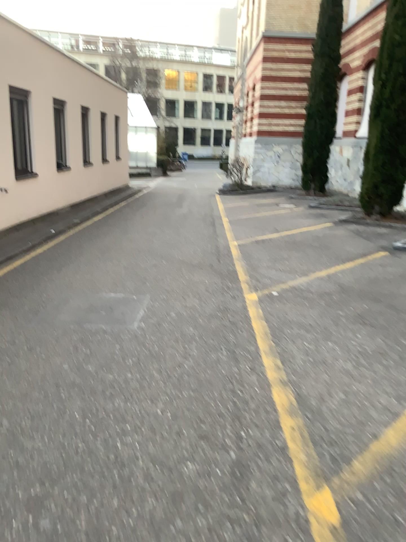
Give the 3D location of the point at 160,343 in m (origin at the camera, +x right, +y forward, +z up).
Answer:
(-0.35, 3.81, -0.66)

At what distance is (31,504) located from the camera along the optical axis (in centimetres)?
205

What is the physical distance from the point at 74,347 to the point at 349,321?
2.59 metres

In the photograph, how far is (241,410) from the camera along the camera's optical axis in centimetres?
283

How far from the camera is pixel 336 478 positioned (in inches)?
88.3

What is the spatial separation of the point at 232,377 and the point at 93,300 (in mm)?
2149

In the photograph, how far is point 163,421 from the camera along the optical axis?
270 cm

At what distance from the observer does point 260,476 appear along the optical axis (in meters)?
2.25

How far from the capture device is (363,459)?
2381mm

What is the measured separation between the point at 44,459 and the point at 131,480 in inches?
19.7

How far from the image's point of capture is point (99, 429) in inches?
103

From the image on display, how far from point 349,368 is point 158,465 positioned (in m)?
1.75

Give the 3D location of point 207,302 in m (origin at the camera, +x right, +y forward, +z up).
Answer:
(0.05, 4.78, -0.40)

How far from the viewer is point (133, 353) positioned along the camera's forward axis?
3605mm

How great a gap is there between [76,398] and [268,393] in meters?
1.28

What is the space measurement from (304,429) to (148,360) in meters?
1.36

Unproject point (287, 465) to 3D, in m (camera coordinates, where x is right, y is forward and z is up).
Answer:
(0.44, 2.33, -1.04)

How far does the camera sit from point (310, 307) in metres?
4.80
